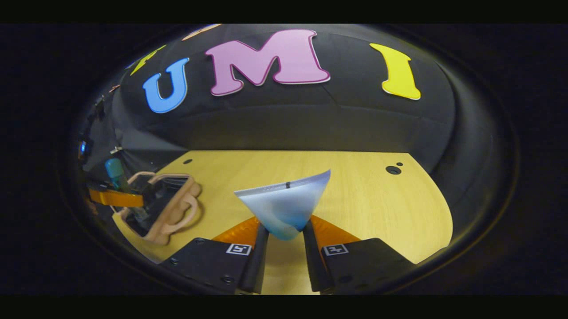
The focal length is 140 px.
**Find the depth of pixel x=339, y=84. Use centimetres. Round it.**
29 cm.

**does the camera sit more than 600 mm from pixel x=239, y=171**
No.

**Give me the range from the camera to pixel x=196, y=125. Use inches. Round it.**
19 in.

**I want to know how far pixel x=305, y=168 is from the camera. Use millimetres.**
393 mm.

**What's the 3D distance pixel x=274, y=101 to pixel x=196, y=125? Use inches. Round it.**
15 in.

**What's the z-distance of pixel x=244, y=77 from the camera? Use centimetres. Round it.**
31 cm.

